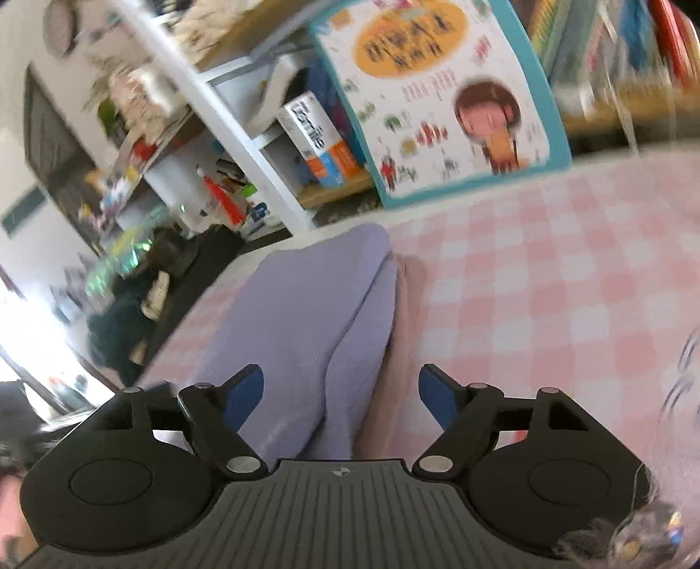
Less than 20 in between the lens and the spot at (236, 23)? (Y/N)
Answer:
Y.
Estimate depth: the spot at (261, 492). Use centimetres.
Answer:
Looks like 4.9 cm.
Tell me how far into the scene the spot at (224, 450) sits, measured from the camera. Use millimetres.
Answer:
Somewhere near 61 mm.
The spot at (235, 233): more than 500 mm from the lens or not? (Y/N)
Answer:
Y.
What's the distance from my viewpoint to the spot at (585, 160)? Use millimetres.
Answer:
Roughly 251 mm.
